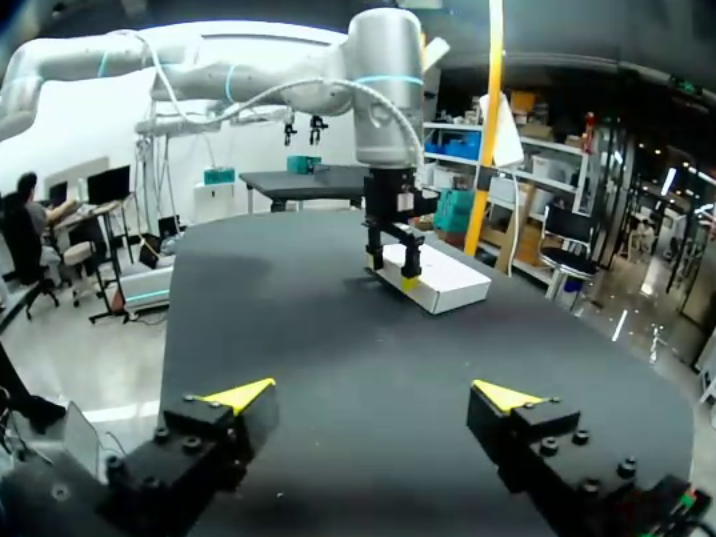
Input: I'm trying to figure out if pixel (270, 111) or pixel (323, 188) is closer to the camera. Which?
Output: Pixel (323, 188).
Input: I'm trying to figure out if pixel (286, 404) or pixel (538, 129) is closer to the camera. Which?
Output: Pixel (286, 404).
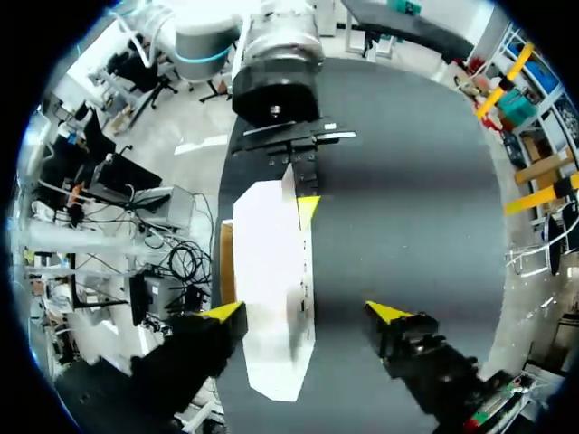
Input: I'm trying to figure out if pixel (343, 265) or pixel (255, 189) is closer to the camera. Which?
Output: Pixel (255, 189).
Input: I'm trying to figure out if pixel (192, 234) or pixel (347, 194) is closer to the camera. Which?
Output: Pixel (347, 194).
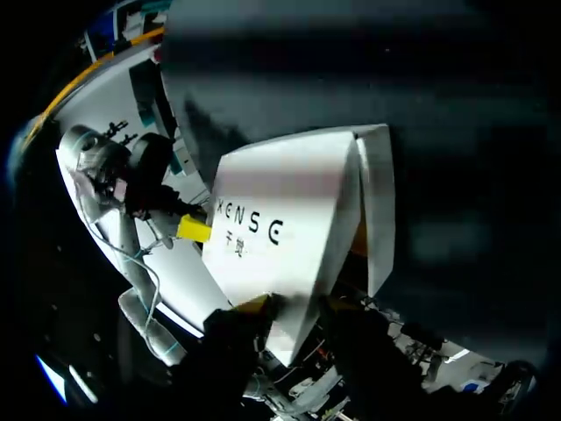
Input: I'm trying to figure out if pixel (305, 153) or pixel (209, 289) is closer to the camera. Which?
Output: Pixel (305, 153).
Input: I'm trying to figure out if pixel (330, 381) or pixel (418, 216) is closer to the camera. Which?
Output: Pixel (418, 216).
